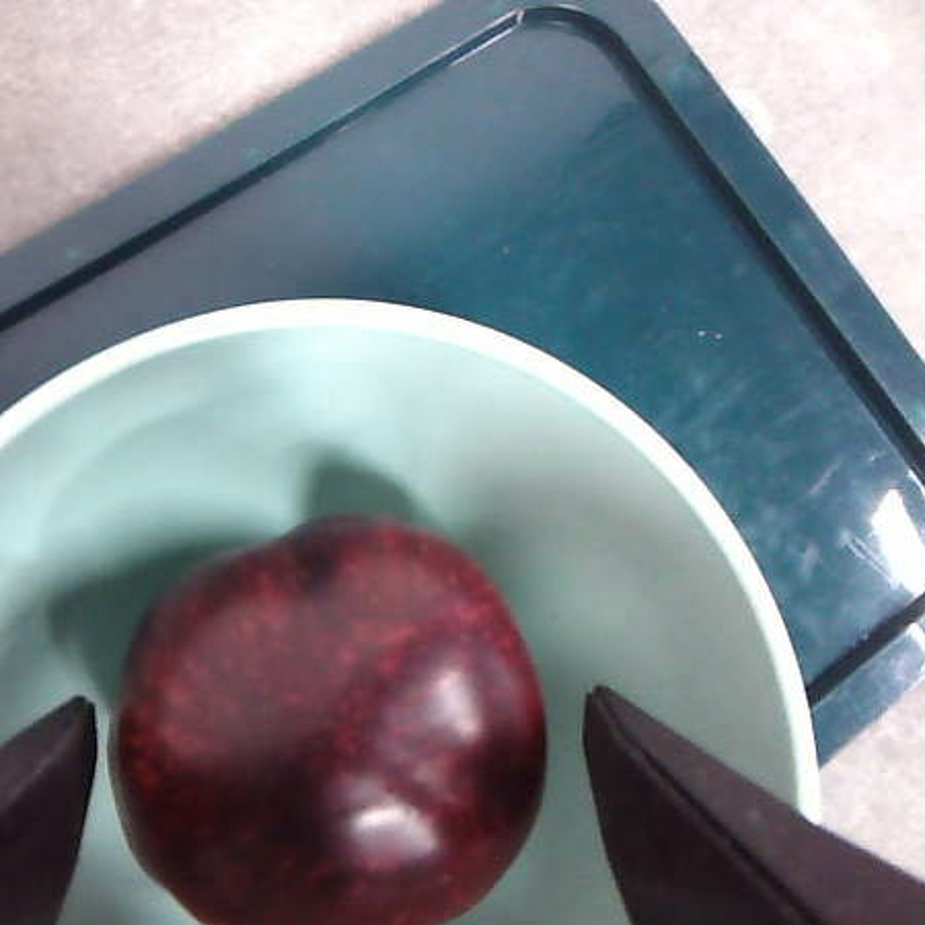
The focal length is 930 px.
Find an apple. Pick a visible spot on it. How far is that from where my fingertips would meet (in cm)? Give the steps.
Where the fingertips would meet: pixel (351, 718), depth ≈ 12.3 cm
Apple: pixel (331, 741), depth ≈ 11.0 cm
Forward = object depth - fingertip depth = 11.0 - 12.3 = -1.3 cm
Right of the fingertips ≈ -0.2 cm
Down from the fingertips ≈ -0.1 cm
Distance = sqrt(forward^2 + right^2 + down^2) = sqrt((-1.3)^2 + (-0.2)^2 + (-0.1)^2) = 1.3 cm
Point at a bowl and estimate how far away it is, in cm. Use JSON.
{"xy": [227, 426], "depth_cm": 14.5}
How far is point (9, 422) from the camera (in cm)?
11.4
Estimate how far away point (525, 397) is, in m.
0.129
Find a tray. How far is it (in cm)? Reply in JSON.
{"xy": [541, 173], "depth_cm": 19.2}
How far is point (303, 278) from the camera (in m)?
0.182
